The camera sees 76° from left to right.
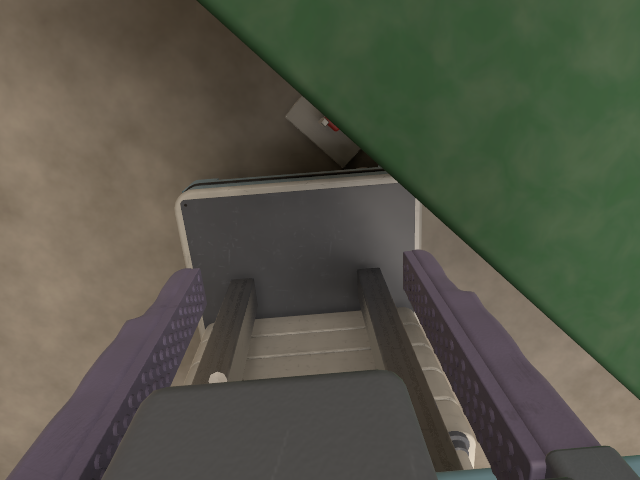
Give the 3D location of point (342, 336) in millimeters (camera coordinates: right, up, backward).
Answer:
(50, -214, -910)

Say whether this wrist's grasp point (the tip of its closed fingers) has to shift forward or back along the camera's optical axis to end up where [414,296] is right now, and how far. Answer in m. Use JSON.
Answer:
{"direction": "back", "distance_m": 0.020}

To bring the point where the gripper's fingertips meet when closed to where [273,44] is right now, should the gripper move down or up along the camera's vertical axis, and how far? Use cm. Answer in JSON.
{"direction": "up", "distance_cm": 18.1}

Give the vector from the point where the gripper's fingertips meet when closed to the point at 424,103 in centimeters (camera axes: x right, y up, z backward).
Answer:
(10.1, 13.8, -20.1)

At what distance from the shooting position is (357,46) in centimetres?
35.1

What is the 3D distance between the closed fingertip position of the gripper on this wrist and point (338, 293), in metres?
0.836

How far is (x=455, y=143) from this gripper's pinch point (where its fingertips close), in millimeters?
273

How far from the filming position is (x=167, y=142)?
3.511 feet

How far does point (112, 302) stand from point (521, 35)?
1.234 metres

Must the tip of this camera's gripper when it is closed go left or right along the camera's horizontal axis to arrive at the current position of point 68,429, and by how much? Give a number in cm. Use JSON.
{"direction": "left", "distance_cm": 4.6}

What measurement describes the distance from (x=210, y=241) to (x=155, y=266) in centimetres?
34.9

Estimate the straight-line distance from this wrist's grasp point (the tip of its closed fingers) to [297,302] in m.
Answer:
0.843

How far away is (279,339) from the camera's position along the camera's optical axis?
3.007ft

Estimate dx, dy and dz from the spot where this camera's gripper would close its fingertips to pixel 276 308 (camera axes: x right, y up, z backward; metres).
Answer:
(-0.099, -0.152, -0.834)

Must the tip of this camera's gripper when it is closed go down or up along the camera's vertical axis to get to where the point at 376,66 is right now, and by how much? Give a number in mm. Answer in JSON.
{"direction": "up", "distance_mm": 166}

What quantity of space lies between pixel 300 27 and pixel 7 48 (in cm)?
100.8

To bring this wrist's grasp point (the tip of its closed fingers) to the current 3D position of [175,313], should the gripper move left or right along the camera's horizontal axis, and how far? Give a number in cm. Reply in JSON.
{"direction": "left", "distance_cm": 4.0}

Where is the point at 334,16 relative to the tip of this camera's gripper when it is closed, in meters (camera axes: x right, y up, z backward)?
(0.019, 0.202, -0.174)

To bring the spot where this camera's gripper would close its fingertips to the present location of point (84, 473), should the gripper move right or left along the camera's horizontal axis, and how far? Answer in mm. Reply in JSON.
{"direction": "left", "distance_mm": 38}

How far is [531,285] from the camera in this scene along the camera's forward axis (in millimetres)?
438
